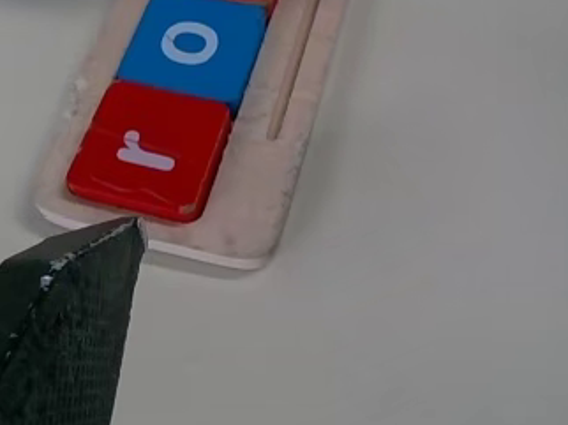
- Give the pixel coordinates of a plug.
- No plug visible
- What's the distance from my viewpoint to the spot at pixel (104, 261)? A rough figure will do. Don't use digits.
- Eighty-eight millimetres
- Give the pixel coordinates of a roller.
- Roller not found
- the depth at the spot at pixel (300, 288)? A rough figure will do. Don't use digits.
- One hundred fifty-eight millimetres
